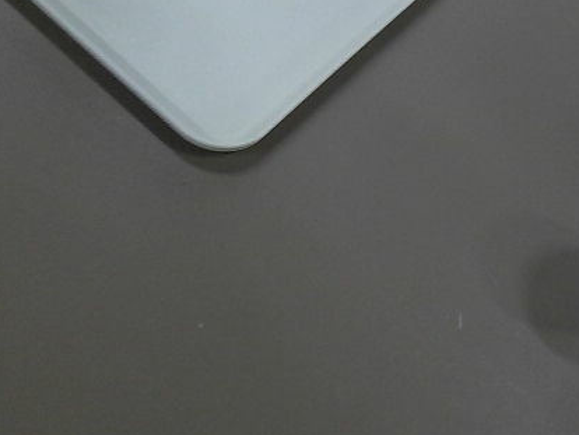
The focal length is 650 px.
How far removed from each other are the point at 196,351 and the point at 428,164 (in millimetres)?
190

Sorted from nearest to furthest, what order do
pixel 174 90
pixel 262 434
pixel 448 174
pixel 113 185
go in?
pixel 262 434 → pixel 113 185 → pixel 174 90 → pixel 448 174

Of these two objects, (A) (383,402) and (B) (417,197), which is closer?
(A) (383,402)

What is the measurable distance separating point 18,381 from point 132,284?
6.9 cm

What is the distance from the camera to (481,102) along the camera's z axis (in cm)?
44.9

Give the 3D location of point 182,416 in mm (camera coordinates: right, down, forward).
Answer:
(-53, 100, 333)

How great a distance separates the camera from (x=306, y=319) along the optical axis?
36.5 centimetres

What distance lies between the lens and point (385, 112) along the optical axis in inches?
16.79

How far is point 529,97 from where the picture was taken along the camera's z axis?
18.14 inches

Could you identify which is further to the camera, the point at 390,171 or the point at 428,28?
the point at 428,28

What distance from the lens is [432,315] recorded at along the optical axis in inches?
15.08

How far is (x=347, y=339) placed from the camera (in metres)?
0.366

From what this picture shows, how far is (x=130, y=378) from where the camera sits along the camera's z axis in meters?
0.334

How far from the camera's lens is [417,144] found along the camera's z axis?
42.3 centimetres

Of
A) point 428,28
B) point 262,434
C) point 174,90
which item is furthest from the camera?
point 428,28

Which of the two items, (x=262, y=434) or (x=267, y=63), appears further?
(x=267, y=63)

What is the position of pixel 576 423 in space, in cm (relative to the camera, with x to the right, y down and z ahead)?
(17.4, 12.5, 38.0)

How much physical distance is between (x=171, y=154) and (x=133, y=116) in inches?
1.22

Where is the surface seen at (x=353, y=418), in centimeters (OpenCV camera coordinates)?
(3.5, 11.0, 35.1)

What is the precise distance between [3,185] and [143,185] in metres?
0.069

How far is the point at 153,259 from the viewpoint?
0.358m

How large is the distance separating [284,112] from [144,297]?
137 millimetres
